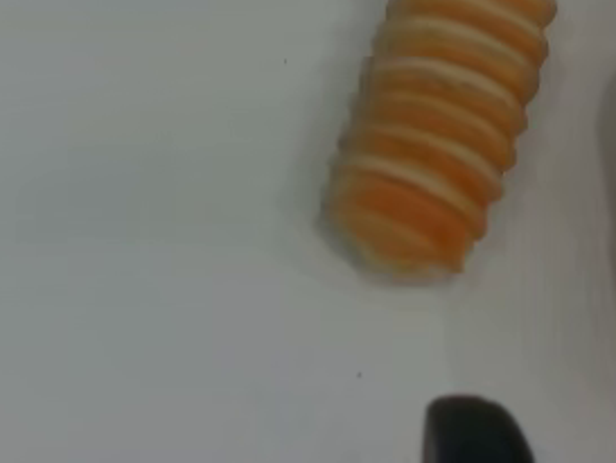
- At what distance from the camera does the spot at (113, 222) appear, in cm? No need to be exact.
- 51 cm
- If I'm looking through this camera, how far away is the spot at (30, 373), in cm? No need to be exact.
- 49 cm
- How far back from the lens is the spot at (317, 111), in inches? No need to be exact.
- 21 in
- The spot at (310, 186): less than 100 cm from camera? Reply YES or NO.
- YES
